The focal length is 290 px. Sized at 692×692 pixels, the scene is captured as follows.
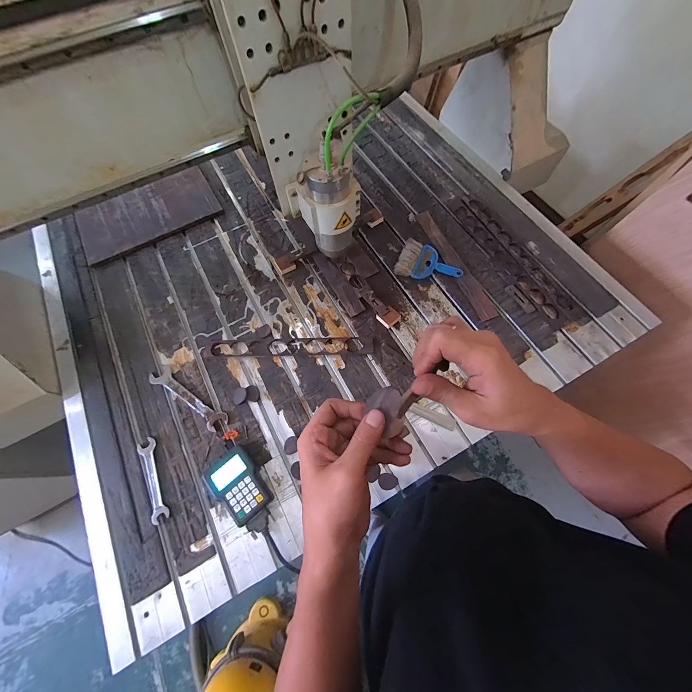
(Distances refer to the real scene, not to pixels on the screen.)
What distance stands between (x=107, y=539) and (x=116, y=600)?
11.9 centimetres

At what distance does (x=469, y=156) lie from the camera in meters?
1.073

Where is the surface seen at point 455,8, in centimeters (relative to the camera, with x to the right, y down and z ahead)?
(24.4, -75.3, 64.9)

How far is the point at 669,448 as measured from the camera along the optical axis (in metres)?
1.053

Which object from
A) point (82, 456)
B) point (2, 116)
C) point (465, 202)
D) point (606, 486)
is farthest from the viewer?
point (465, 202)

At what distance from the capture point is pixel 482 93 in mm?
949

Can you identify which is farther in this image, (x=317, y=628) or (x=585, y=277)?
(x=585, y=277)

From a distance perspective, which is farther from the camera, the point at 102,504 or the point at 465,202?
the point at 465,202

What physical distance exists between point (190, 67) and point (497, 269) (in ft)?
2.795

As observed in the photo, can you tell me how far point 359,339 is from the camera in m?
0.804

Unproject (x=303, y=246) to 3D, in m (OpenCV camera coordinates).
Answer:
(-0.134, -0.318, 0.925)

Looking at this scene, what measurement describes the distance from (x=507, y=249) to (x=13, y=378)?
136.3cm

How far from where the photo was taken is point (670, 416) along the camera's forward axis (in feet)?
3.416

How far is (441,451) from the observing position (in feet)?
2.266

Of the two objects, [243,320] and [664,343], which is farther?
[664,343]

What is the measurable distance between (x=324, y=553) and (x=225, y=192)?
3.748 ft

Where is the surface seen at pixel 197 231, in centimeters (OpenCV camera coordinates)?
(-49.3, -38.0, 96.4)

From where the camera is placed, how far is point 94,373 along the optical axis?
79.0 centimetres

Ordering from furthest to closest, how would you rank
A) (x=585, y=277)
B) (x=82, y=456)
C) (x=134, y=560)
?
(x=585, y=277)
(x=82, y=456)
(x=134, y=560)

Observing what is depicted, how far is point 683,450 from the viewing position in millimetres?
1029

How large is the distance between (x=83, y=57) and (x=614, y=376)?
1.698 m

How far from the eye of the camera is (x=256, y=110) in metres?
0.523

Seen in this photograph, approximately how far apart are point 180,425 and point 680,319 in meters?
1.543
